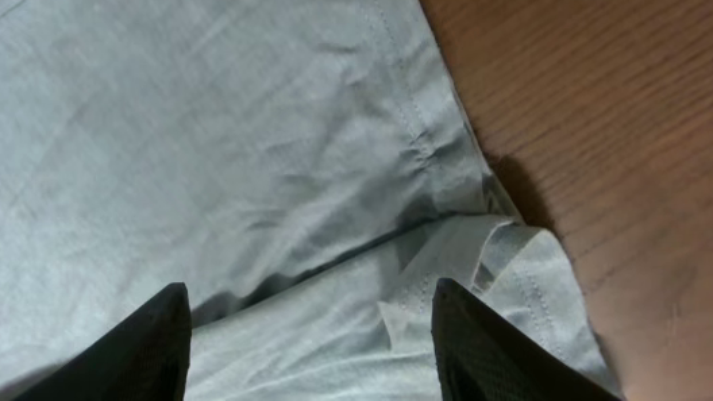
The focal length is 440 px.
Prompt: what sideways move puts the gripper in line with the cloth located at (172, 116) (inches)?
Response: 2.4 to the left

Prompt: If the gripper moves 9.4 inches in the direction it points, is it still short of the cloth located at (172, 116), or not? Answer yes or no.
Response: No.

